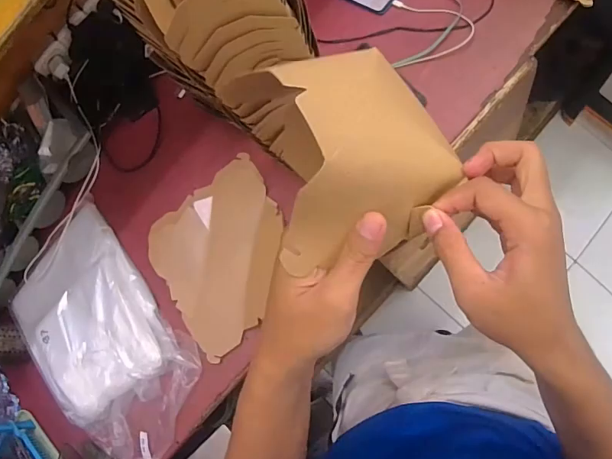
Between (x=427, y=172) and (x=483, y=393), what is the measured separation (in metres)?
0.29

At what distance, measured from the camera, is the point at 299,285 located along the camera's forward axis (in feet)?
0.94

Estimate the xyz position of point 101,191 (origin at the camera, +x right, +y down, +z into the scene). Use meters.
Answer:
(-0.408, -0.073, 0.867)

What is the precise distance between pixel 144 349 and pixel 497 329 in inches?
24.91

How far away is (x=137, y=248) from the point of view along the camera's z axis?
2.675ft

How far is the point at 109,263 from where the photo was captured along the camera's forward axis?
2.574 feet

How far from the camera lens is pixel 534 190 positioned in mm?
263

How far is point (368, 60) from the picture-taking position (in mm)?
312

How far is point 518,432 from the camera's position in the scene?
1.189ft

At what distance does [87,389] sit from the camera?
768 millimetres

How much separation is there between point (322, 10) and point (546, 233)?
2.355 feet

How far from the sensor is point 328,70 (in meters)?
0.28

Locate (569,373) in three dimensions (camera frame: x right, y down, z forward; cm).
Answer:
(16.5, 9.4, 25.5)

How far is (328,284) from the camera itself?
0.918ft

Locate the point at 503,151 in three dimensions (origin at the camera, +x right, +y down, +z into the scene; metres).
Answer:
(0.124, -0.050, 0.275)
